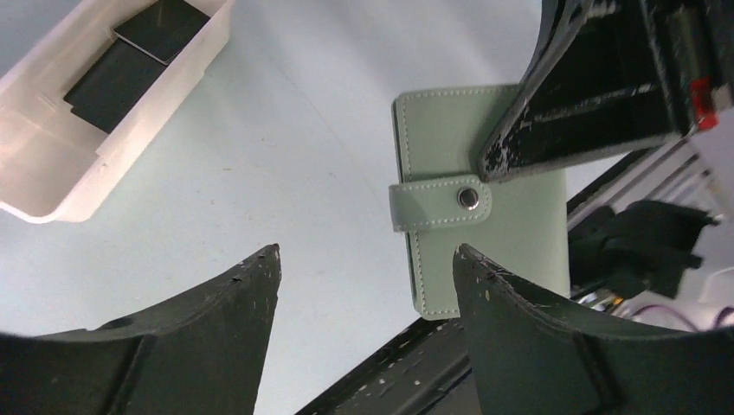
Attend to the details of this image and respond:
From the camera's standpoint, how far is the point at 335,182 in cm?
41.4

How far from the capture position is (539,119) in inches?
6.47

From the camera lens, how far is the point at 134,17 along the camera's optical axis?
0.365m

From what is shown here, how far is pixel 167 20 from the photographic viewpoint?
0.374m

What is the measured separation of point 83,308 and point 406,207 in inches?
12.91

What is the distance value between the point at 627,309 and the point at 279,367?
0.437 m

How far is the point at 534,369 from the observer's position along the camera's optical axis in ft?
0.254

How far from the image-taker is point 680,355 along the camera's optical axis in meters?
0.044

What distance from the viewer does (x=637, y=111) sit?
0.161 meters

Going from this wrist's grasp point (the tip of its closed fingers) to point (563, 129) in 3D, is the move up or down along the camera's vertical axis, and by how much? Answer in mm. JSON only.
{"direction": "up", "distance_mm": 54}

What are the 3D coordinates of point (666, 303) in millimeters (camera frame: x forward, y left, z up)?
(494, -398, -129)

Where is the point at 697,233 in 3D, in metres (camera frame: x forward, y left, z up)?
(0.330, -0.293, -0.022)

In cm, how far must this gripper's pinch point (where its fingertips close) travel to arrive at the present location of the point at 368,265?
25.8

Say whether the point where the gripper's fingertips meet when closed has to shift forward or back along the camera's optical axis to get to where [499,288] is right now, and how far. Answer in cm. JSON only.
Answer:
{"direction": "back", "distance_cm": 5.0}

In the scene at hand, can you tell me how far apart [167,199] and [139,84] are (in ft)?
0.367

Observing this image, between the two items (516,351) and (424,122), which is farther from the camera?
(424,122)

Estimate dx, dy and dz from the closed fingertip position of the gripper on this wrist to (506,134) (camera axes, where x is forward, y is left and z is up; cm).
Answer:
(1.5, -6.2, 5.2)

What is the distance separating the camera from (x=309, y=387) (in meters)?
0.363

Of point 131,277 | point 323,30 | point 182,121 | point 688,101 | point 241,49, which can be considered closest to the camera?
point 688,101

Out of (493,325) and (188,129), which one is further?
(188,129)

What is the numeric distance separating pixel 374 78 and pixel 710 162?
0.535m

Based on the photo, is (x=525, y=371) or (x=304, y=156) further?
(x=304, y=156)

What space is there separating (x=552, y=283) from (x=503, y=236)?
0.032 metres

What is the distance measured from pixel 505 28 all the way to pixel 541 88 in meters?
0.435

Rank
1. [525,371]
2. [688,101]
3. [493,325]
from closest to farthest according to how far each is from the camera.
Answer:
1. [525,371]
2. [493,325]
3. [688,101]

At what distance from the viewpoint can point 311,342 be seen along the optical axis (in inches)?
14.63

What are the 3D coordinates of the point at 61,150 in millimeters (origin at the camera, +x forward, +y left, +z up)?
(349, 292, 54)
